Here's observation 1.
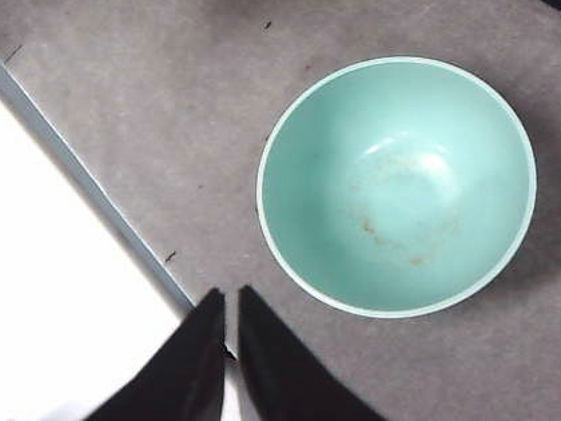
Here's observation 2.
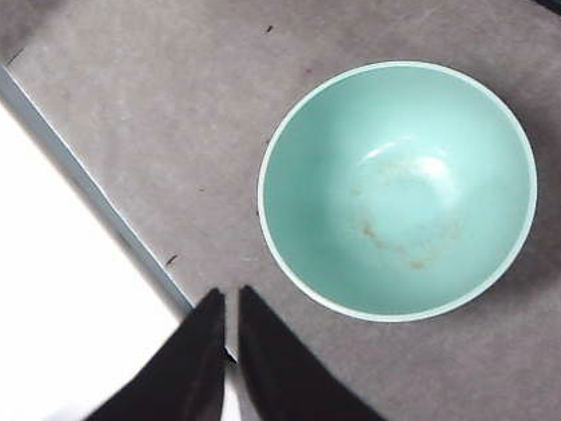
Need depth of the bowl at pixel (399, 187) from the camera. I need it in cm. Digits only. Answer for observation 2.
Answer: 32
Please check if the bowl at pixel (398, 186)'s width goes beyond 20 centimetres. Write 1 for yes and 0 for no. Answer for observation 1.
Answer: 0
